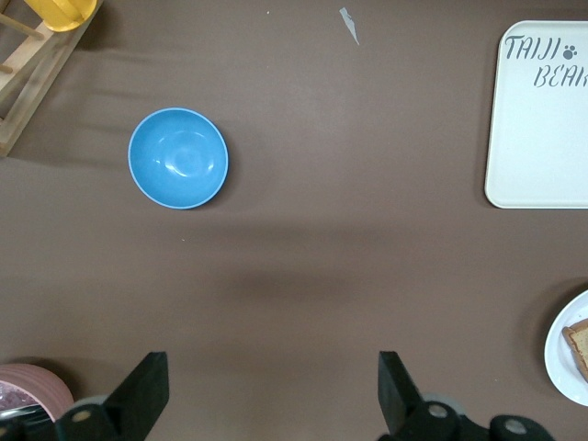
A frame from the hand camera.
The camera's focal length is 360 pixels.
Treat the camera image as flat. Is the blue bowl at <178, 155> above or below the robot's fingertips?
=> above
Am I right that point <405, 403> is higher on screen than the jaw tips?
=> no
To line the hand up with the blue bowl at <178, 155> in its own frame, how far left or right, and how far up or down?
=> left by 0.162 metres, up by 0.131 metres
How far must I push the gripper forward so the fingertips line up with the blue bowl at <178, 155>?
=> 0.362 metres
